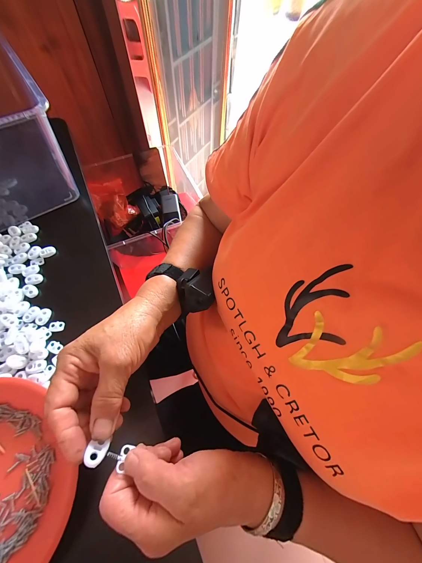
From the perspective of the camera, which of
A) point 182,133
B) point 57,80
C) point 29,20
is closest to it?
point 29,20

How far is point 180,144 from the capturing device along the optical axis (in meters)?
0.811

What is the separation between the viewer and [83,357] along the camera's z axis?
193mm

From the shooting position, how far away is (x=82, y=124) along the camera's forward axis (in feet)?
2.131

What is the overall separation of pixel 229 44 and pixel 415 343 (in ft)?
3.478

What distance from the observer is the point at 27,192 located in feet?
1.264

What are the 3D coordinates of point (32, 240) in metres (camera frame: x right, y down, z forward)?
(-0.280, -0.064, 0.358)

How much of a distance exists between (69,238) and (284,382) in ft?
1.225

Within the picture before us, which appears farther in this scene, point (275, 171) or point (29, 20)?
point (29, 20)

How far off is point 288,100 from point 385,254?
0.128 meters

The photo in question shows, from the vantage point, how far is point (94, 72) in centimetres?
56.7

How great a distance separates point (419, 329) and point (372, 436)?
7.5 centimetres

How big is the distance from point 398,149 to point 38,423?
398mm

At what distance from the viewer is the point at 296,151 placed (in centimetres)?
16.6

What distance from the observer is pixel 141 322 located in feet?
0.711

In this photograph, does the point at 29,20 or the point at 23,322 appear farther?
the point at 29,20

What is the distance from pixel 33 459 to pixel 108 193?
2.134ft

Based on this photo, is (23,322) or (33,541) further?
(23,322)

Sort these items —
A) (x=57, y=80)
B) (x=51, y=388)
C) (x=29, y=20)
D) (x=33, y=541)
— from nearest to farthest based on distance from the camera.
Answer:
(x=51, y=388)
(x=33, y=541)
(x=29, y=20)
(x=57, y=80)

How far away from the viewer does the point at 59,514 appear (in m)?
0.214

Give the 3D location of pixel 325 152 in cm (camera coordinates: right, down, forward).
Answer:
(7.4, -8.3, 14.7)

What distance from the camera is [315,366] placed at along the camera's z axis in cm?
16.4

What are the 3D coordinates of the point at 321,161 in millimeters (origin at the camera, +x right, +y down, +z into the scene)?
(73, -78, 149)
